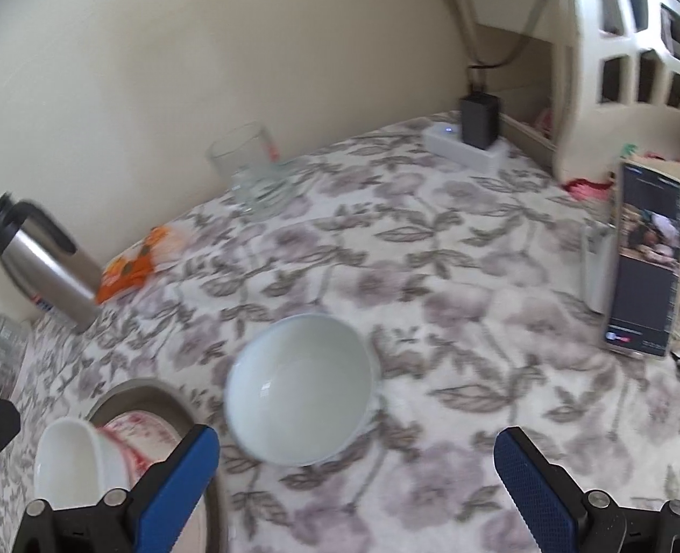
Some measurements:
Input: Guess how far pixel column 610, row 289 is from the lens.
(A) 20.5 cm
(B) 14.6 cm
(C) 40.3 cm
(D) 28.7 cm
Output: (A)
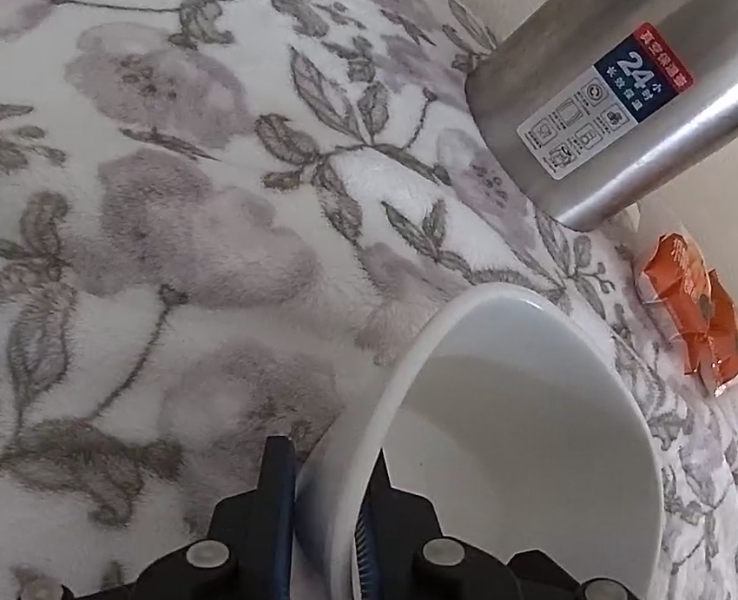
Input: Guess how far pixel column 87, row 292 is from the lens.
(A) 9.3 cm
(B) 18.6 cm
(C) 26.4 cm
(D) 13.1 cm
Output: (D)
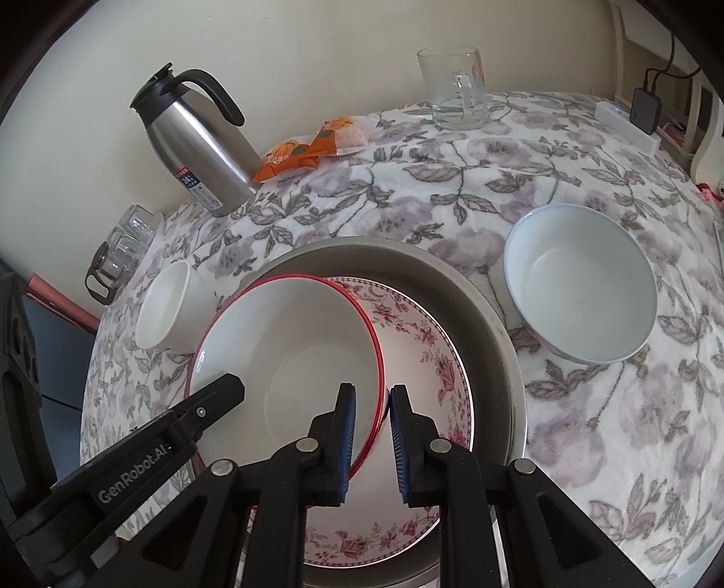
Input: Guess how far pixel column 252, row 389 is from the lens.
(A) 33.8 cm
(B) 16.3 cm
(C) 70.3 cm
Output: (B)
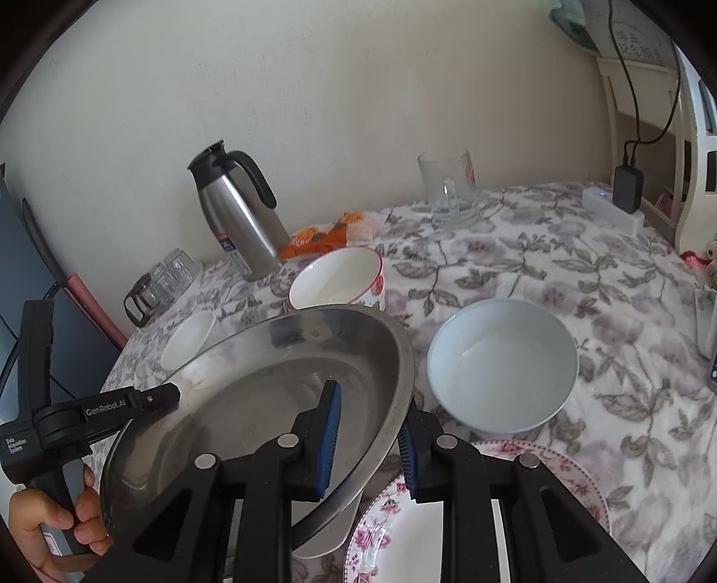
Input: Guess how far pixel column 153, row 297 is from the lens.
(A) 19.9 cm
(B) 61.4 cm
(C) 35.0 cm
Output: (B)
